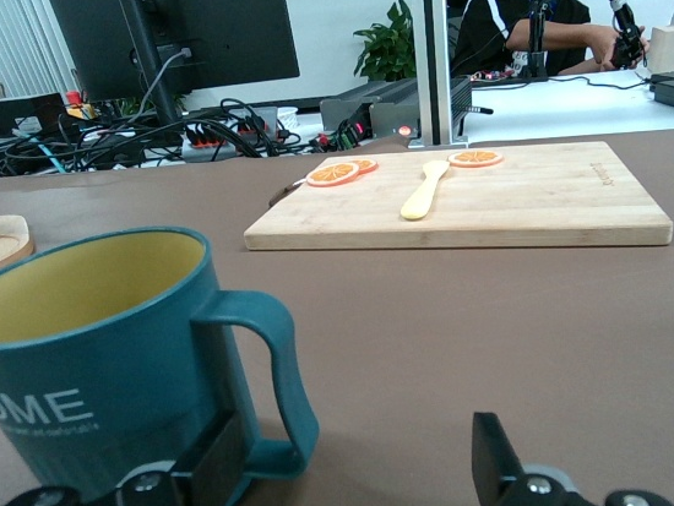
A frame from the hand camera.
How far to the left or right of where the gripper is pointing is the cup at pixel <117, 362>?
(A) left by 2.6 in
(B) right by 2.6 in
A

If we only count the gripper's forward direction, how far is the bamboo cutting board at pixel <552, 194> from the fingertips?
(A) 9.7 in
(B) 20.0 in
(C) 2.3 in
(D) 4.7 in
A

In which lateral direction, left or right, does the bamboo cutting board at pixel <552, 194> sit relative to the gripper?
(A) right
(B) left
A

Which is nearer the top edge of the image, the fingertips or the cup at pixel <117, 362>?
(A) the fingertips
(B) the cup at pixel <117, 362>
B

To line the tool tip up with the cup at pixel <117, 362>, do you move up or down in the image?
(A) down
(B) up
B

